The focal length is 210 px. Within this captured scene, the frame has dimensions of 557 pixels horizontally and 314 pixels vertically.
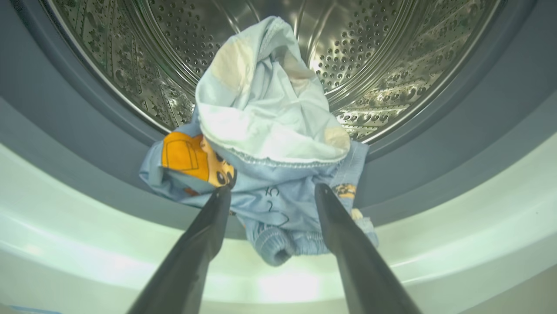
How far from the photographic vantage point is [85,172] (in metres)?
0.117

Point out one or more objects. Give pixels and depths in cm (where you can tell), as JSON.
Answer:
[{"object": "clothes", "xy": [270, 144], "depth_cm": 14.3}, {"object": "grey gasket", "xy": [87, 122]}]

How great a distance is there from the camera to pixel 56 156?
0.351 ft

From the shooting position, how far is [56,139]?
11.0 centimetres
